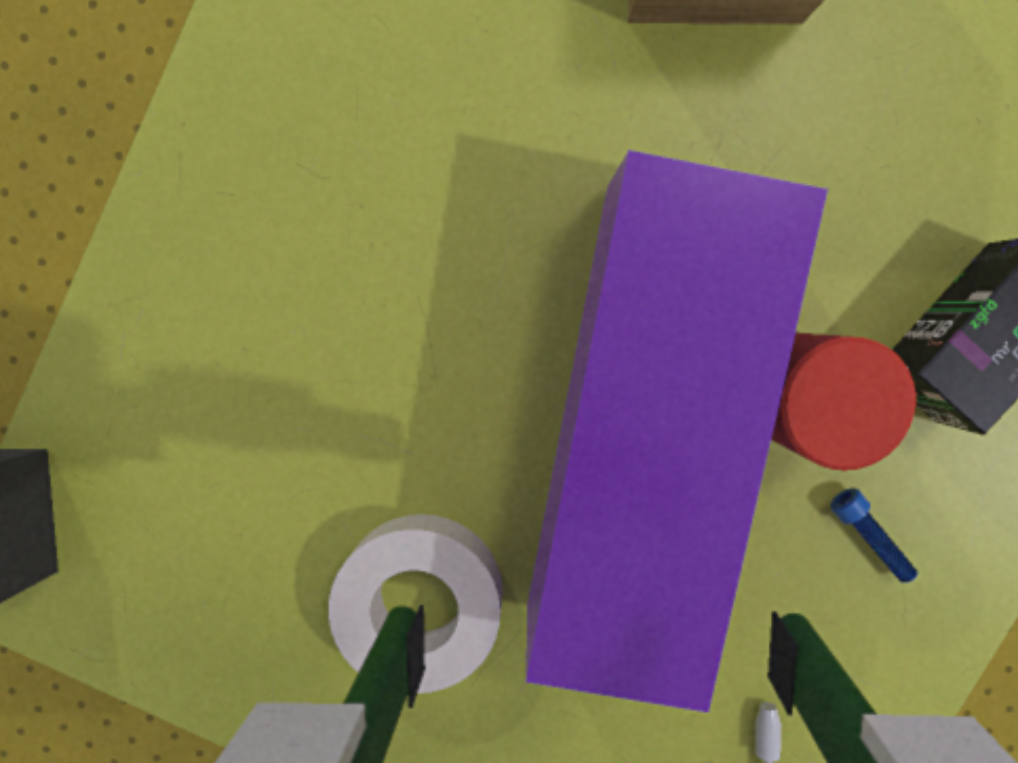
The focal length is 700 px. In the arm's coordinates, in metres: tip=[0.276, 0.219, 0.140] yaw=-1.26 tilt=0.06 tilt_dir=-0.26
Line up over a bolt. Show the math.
Bolt: at (871, 532)
Spot straight below the gripper: (580, 554)
Error right in the image ~ 0.113 m
Error up in the image ~ -0.008 m (measured in the arm's xy plane; from this camera angle, the point appears above the landing spot)
Image right, in the arm's axes = (cos(yaw), sin(yaw)) = (cos(-1.26), sin(-1.26)) = (0.306, -0.952)
Image up, in the arm's axes = (-sin(yaw), cos(yaw)) = (0.952, 0.306)
Move = error right * image right + error up * image up = 0.113 * (0.306, -0.952) + (-0.008) * (0.952, 0.306) = (0.027, -0.110) m
New position = tip + move = (0.276, 0.219) + (0.027, -0.110) = (0.303, 0.109) m
Length of the move = sqrt(0.027**2 + (-0.110)**2) = 0.113 m
Lined up before moving (within 0.02 m)? 0.113 >= 0.02, so no
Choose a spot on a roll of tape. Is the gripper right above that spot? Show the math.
Roll of tape: at (441, 557)
Spot straight below the gripper: (580, 554)
Error right in the image ~ -0.047 m
Error up in the image ~ -0.014 m
Image right, in the arm's axes = (cos(yaw), sin(yaw)) = (cos(-1.26), sin(-1.26)) = (0.306, -0.952)
Image up, in the arm's axes = (-sin(yaw), cos(yaw)) = (0.952, 0.306)
Move = error right * image right + error up * image up = -0.047 * (0.306, -0.952) + (-0.014) * (0.952, 0.306) = (-0.028, 0.040) m
New position = tip + move = (0.276, 0.219) + (-0.028, 0.040) = (0.248, 0.259) m
Length of the move = sqrt((-0.028)**2 + 0.040**2) = 0.049 m
Lined up (within 0.02 m)? 0.049 >= 0.02, so no
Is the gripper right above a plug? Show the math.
Plug: at (768, 742)
Spot straight below the gripper: (580, 554)
Error right in the image ~ 0.078 m
Error up in the image ~ -0.092 m
Image right, in the arm's axes = (cos(yaw), sin(yaw)) = (cos(-1.26), sin(-1.26)) = (0.306, -0.952)
Image up, in the arm's axes = (-sin(yaw), cos(yaw)) = (0.952, 0.306)
Move = error right * image right + error up * image up = 0.078 * (0.306, -0.952) + (-0.092) * (0.952, 0.306) = (-0.064, -0.102) m
New position = tip + move = (0.276, 0.219) + (-0.064, -0.102) = (0.212, 0.117) m
Length of the move = sqrt((-0.064)**2 + (-0.102)**2) = 0.120 m
Lined up (within 0.02 m)? 0.120 >= 0.02, so no
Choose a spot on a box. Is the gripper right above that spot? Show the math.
Box: at (997, 331)
Spot straight below the gripper: (580, 554)
Error right in the image ~ 0.139 m
Error up in the image ~ 0.068 m
Image right, in the arm's axes = (cos(yaw), sin(yaw)) = (cos(-1.26), sin(-1.26)) = (0.306, -0.952)
Image up, in the arm's axes = (-sin(yaw), cos(yaw)) = (0.952, 0.306)
Move = error right * image right + error up * image up = 0.139 * (0.306, -0.952) + 0.068 * (0.952, 0.306) = (0.107, -0.112) m
New position = tip + move = (0.276, 0.219) + (0.107, -0.112) = (0.383, 0.107) m
Length of the move = sqrt(0.107**2 + (-0.112)**2) = 0.155 m
Lined up (within 0.02 m)? 0.155 >= 0.02, so no
